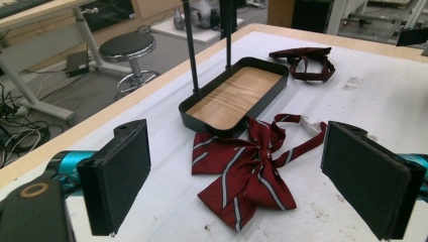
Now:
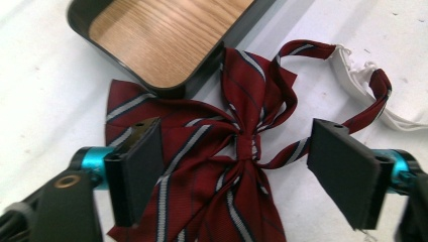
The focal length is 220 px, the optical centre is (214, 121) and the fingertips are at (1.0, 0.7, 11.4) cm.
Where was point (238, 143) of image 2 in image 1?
[260, 153]
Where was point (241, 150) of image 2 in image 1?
[262, 155]
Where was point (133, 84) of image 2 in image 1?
[206, 134]
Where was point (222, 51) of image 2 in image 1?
[248, 119]
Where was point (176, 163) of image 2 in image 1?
[229, 167]
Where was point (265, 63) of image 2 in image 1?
[269, 124]
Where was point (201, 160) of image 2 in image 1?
[242, 164]
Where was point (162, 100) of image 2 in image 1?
[221, 138]
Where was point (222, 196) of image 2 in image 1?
[255, 175]
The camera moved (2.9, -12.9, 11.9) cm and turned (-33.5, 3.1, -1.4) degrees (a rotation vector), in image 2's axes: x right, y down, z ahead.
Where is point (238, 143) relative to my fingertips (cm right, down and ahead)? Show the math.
Match in image 1: (260, 153)
Lens distortion: small
With the camera's turn undone = (260, 153) rotated by (33.5, -3.1, 1.4) degrees = (252, 19)
Shift in y = 19 - 143 = -124 px
Pixels from centre = 19 - 121 = -102 px
Depth = (focal length * move down - pixels from centre * move ahead) / shift = (220 * (-12.9) - (-102) * 11.9) / (-124) = (-2838 - (-1213.8)) / (-124) = -1624.2 / (-124) = 13.1 cm
Right of the camera = (x - centre x) * depth / focal length = (238 - 214) * 13.1 / 220 = 1.4 cm
Down from the camera = (y - centre y) * depth / focal length = (143 - 121) * 13.1 / 220 = 1.3 cm
From the fingertips = (right, down, depth) - fingertips = (1.4, 1.3, 13.1) - (1.0, 0.7, 11.4) = (0.4, 0.6, 1.7) cm
Would the fingertips close on that exact spot? maybe
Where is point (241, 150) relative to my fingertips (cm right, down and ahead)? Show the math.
Match in image 1: (262, 155)
Lens distortion: small
With the camera's turn undone = (262, 155) rotated by (33.5, -3.1, 1.4) degrees = (254, 21)
Shift in y = 21 - 150 = -129 px
Pixels from centre = 21 - 121 = -100 px
Depth = (focal length * move down - pixels from centre * move ahead) / shift = (220 * (-12.9) - (-100) * 11.9) / (-129) = (-2838 - (-1190)) / (-129) = -1648 / (-129) = 12.8 cm
Right of the camera = (x - centre x) * depth / focal length = (241 - 214) * 12.8 / 220 = 1.6 cm
Down from the camera = (y - centre y) * depth / focal length = (150 - 121) * 12.8 / 220 = 1.7 cm
From the fingertips = (right, down, depth) - fingertips = (1.6, 1.7, 12.8) - (1.0, 0.7, 11.4) = (0.6, 1.0, 1.4) cm
Would the fingertips close on that exact spot? maybe
